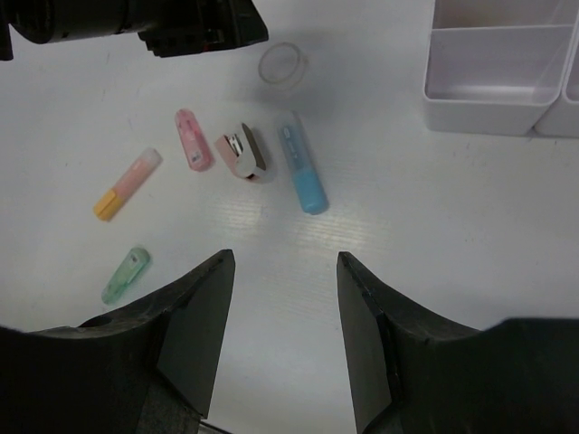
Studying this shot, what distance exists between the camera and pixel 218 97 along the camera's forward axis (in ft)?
1.436

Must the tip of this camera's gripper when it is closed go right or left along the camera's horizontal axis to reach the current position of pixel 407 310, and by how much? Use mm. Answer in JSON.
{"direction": "right", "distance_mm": 32}

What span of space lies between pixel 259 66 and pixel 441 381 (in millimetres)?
430

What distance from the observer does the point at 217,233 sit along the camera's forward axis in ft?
1.355

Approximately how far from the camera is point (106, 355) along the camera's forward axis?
0.175 feet

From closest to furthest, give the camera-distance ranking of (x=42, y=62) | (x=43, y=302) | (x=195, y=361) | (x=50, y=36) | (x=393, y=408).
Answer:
1. (x=393, y=408)
2. (x=195, y=361)
3. (x=50, y=36)
4. (x=43, y=302)
5. (x=42, y=62)

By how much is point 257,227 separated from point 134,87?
0.279m

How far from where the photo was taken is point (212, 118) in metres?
0.437

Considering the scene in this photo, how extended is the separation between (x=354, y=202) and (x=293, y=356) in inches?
6.69

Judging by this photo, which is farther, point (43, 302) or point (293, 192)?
point (43, 302)

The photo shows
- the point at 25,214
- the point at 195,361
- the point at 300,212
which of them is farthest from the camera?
the point at 25,214

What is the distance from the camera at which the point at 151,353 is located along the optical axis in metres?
0.070

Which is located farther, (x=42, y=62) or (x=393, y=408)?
(x=42, y=62)

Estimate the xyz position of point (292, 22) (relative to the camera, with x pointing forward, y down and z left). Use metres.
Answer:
(0.417, -0.227, 0.006)

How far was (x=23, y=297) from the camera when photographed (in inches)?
20.02

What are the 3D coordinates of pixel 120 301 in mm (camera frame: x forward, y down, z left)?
(447, 111, 224)

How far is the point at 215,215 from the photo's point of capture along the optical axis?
417 millimetres

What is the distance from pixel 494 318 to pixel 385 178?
160mm

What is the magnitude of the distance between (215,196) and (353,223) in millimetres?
167

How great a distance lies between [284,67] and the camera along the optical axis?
412 mm

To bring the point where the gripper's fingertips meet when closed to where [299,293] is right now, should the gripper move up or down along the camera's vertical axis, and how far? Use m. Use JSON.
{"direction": "down", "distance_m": 0.063}

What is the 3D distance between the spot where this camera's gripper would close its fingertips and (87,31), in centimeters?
19.1

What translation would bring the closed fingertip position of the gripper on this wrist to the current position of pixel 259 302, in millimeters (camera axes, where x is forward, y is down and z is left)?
(236, 76, 36)

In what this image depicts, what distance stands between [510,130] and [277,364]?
1.044ft

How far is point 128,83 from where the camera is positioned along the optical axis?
49.3 cm

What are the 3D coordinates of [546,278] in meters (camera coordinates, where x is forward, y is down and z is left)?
(0.299, 0.055, -0.213)

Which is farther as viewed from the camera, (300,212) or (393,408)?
(300,212)
